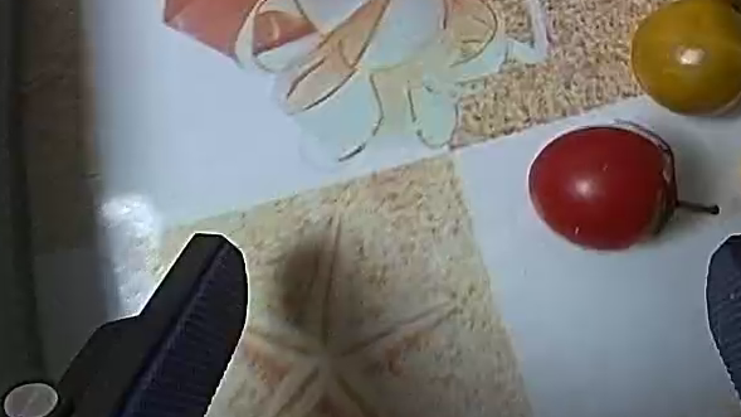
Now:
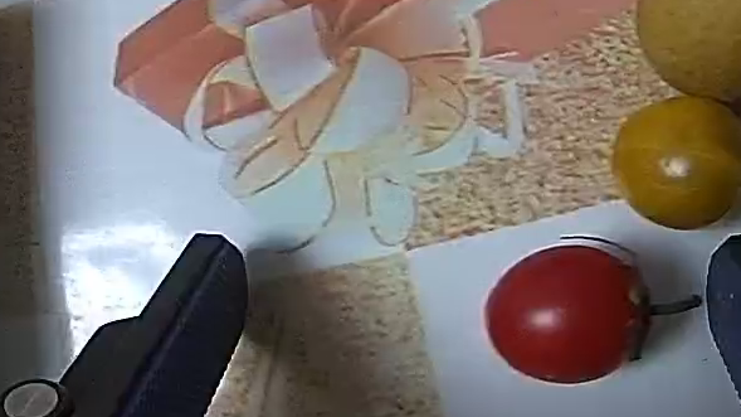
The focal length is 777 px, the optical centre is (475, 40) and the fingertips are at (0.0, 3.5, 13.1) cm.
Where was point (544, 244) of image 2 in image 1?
[579, 124]
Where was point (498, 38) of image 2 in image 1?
out of view
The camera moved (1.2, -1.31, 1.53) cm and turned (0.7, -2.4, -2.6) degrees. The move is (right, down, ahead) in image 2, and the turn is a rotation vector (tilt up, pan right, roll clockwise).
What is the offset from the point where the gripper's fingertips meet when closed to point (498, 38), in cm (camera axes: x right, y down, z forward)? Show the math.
Match in image 1: out of view, so can't triangulate
Depth ≈ 13.8 cm
Right of the camera = (x − centre x) × depth ÷ focal length = (498 − 475) × 13.8 ÷ 777 = 0.4 cm
Down from the camera = (y − centre y) × depth ÷ focal length = (38 − 40) × 13.8 ÷ 777 = 0.0 cm
From the fingertips = (right, down, depth) − fingertips = (0.4, 0.0, 13.8) − (0.0, 3.5, 13.1) = (0.4, -3.5, 0.7) cm
If I closed now, would that point be between the fingertips? no
